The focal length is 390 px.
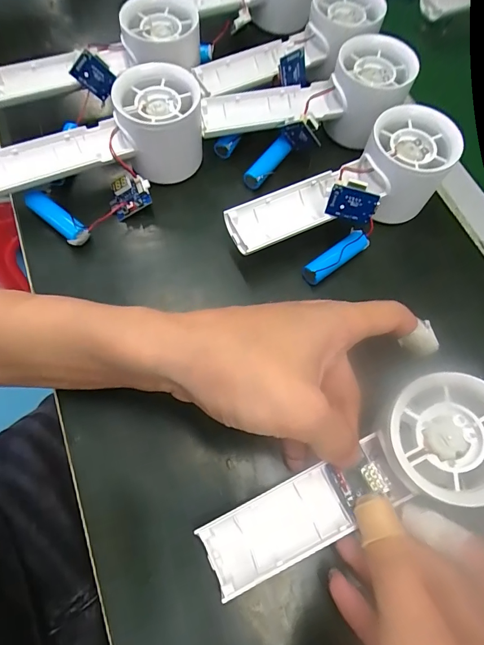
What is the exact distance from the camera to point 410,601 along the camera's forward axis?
147 millimetres

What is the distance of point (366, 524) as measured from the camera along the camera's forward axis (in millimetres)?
180

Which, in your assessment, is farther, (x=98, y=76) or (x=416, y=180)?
(x=98, y=76)

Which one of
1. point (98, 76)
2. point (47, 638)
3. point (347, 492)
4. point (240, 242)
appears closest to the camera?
point (347, 492)

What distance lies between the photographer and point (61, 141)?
0.885ft

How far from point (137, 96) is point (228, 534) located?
0.278 m

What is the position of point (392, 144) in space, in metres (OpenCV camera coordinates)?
(0.101, -0.120, 0.262)

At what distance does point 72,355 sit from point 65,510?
9.92 inches

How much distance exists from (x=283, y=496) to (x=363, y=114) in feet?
0.896

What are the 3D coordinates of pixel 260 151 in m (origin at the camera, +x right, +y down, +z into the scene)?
(0.015, -0.132, 0.300)

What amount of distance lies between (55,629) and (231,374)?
1.047 feet

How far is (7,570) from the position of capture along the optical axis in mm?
315

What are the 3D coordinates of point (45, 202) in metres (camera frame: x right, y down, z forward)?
(-0.136, -0.083, 0.269)

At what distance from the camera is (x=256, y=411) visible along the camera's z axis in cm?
15.1

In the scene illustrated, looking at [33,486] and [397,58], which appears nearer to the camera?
[397,58]

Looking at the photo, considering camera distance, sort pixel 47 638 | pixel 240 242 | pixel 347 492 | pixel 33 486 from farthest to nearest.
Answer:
pixel 33 486, pixel 47 638, pixel 240 242, pixel 347 492

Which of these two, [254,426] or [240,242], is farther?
[240,242]

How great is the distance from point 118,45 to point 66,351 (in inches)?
10.27

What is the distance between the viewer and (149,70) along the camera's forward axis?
265mm

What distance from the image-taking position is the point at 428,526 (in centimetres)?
17.6

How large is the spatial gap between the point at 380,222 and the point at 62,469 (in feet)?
1.178

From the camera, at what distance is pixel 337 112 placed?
0.293 meters

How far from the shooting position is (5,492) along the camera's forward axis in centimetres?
35.8
